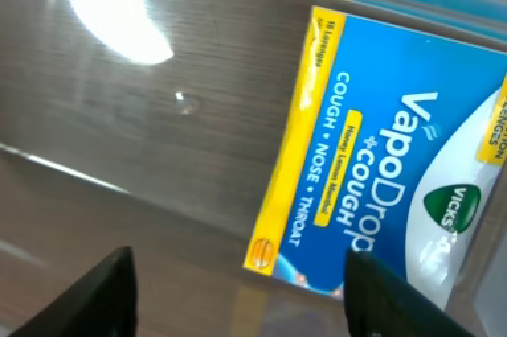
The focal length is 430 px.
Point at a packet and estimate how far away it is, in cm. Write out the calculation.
Position in the image: (412, 98)
Edges: (283, 137), (489, 192)
Span in the image = sqrt((489 - 283)^2 + (192 - 137)^2) = 213 px
True span ≈ 7.6 cm
Distance from the camera = focal length * true span / span in the image = 430 * 7.6 / 213 = 15.3 cm
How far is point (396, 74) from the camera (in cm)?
15.1
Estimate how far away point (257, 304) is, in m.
0.22
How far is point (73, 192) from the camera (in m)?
0.23
